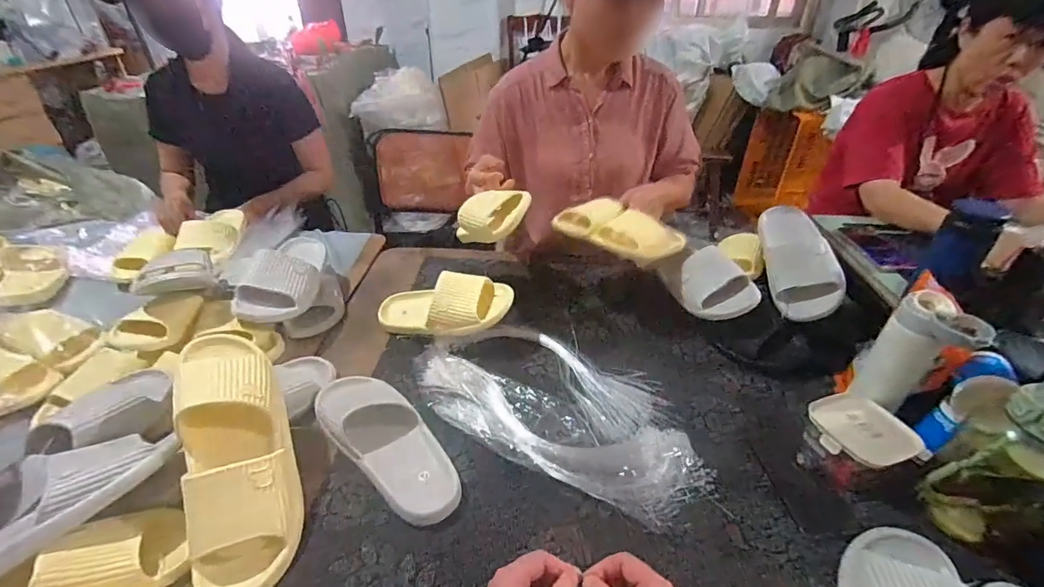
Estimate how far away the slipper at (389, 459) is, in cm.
61.5
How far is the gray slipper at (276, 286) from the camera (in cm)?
83.9
